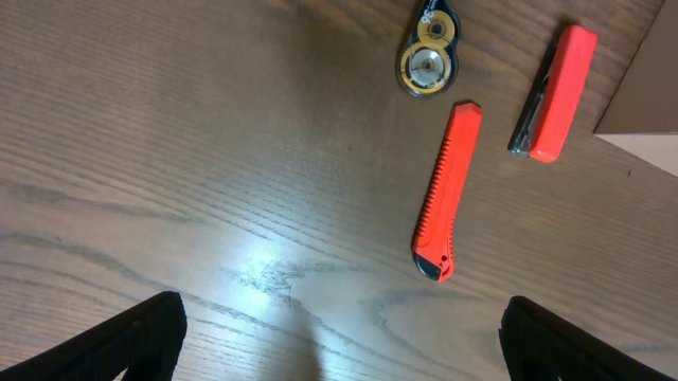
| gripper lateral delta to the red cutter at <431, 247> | right 7.5cm |
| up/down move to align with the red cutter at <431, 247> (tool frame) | down 9.4cm |
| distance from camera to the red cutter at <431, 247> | 28.3cm |
